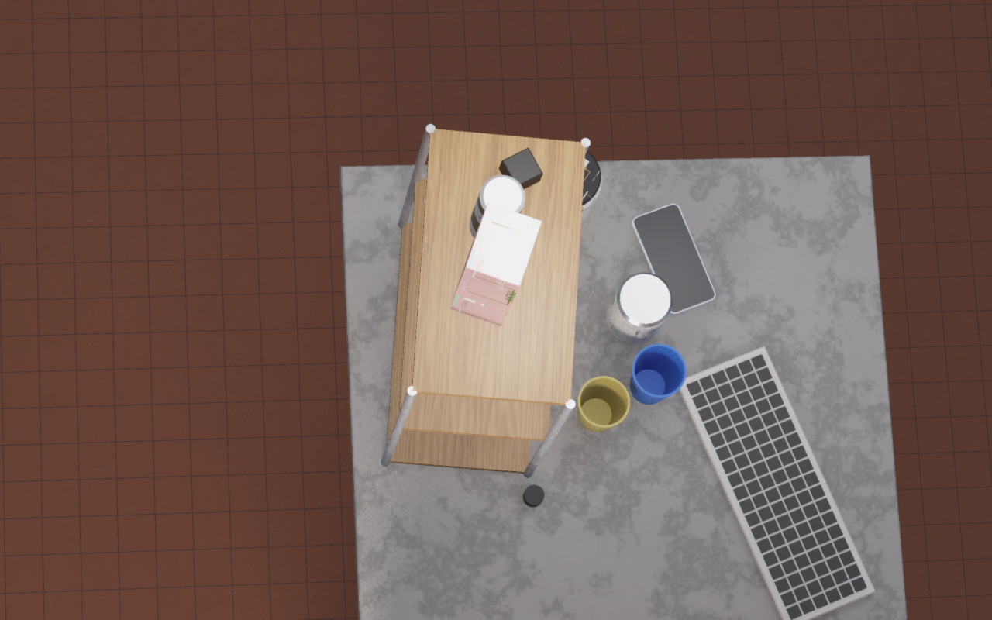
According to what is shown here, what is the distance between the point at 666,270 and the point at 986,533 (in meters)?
1.129

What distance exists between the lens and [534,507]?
14.079ft

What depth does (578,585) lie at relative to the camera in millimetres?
4274

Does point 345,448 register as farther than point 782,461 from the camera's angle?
Yes

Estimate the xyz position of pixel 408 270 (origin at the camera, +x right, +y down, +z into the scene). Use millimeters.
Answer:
(-117, -53, 4338)

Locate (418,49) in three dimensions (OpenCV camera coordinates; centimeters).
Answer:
(-12.6, -42.7, 535.7)

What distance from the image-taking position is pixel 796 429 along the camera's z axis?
433.9 centimetres

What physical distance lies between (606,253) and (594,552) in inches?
15.96

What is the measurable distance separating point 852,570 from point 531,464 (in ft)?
1.486

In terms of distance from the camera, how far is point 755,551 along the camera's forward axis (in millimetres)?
4295

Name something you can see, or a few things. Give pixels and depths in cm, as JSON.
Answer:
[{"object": "phone", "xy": [674, 256], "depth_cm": 438.4}, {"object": "can", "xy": [638, 308], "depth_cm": 425.6}]

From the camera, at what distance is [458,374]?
3866 mm

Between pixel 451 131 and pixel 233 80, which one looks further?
pixel 233 80

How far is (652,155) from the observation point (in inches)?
210.89

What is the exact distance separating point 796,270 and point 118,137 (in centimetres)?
134.9

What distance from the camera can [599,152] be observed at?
5.348 meters

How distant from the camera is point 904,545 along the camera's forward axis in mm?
5247

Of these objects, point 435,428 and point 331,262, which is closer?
point 435,428
